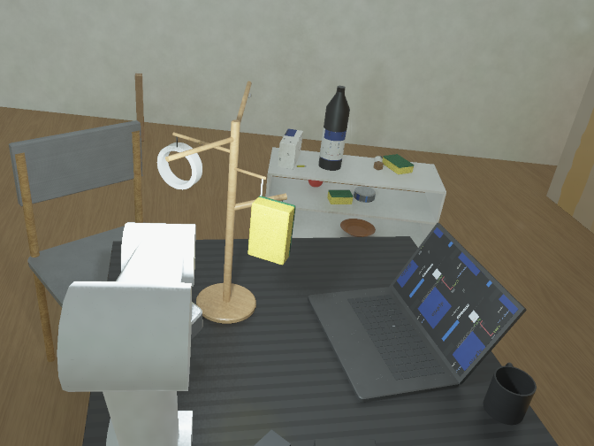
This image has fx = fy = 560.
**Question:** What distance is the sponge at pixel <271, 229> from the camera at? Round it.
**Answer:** 1.0 m

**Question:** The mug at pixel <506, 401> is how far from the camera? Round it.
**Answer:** 1.0 m

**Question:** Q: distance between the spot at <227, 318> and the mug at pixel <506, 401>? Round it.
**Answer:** 0.6 m

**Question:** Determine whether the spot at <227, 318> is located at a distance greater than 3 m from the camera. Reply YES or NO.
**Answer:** NO

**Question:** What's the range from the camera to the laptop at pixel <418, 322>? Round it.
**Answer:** 1.3 m

